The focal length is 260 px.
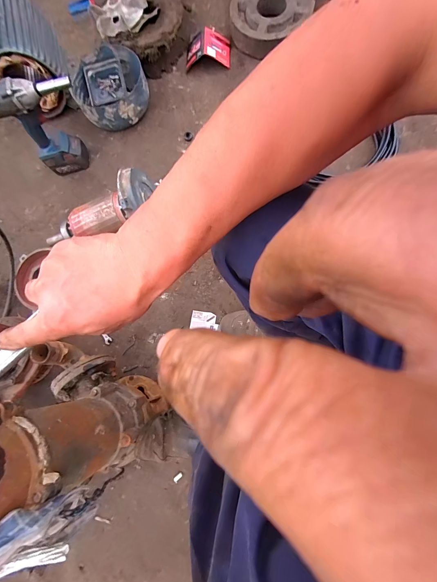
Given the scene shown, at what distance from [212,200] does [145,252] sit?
0.064 m

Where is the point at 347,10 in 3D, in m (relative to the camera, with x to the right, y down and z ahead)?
(0.074, -0.160, 0.165)

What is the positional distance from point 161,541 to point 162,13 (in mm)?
1470

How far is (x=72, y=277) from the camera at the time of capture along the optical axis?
0.697 ft

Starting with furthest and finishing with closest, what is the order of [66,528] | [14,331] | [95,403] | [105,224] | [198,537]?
[105,224], [95,403], [66,528], [198,537], [14,331]

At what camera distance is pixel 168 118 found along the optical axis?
89.1cm

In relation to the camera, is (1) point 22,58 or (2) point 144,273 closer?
(2) point 144,273

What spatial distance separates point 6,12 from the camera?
73.6 centimetres

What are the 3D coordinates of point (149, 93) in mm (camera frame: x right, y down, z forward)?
(-218, -614, 876)

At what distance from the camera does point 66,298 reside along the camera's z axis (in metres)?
0.207

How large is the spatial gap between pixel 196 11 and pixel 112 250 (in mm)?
1194

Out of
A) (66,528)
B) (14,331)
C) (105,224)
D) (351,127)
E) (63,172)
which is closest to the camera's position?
(351,127)

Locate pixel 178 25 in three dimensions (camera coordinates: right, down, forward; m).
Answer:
(-0.123, -0.798, 0.861)

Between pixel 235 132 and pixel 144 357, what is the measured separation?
2.059ft

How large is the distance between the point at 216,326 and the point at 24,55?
2.849 feet

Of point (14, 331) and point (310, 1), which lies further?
point (310, 1)

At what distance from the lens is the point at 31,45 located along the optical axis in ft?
2.476

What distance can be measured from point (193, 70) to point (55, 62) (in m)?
0.397

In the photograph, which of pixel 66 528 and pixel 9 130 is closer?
pixel 66 528

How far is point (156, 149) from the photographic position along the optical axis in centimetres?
84.4

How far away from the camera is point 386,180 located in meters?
0.371

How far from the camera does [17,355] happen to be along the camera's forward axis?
240 mm

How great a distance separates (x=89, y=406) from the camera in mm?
439
